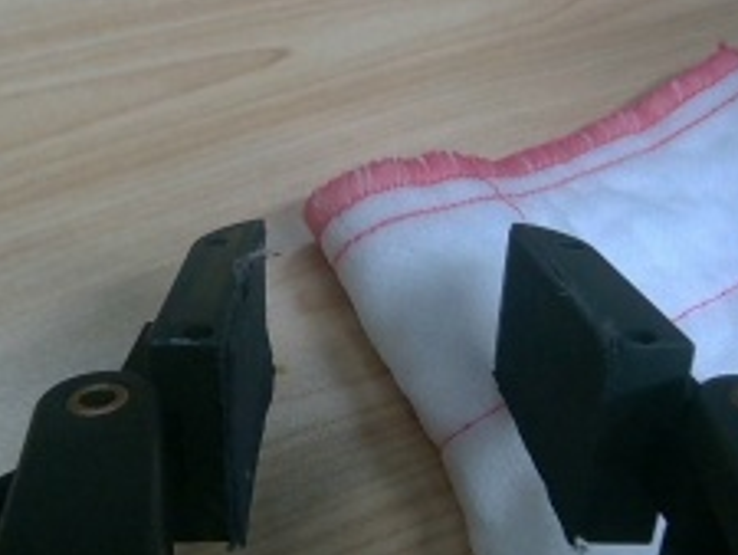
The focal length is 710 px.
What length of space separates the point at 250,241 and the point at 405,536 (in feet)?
0.18

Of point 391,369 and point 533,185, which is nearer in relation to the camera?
point 391,369

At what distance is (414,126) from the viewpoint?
0.15 meters

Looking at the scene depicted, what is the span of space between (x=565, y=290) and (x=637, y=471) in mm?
20

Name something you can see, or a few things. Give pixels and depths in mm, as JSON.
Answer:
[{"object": "cloth", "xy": [690, 211], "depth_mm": 153}]

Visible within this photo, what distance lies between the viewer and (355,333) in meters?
0.13

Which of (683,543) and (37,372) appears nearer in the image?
(683,543)

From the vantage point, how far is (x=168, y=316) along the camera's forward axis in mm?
76

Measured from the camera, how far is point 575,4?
0.19m

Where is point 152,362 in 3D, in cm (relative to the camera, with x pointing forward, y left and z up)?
(7.2, 2.2, -0.9)

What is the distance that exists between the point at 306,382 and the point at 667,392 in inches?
2.48

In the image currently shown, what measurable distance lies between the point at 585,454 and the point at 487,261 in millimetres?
42

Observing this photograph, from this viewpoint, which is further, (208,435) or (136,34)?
(136,34)

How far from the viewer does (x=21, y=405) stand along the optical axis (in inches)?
4.28

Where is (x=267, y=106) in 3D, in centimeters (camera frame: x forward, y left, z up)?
(14.8, 2.2, 3.6)

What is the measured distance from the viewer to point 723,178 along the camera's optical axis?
0.524ft

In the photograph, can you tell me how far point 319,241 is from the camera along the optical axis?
0.430ft

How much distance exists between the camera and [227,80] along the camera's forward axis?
14.9 cm
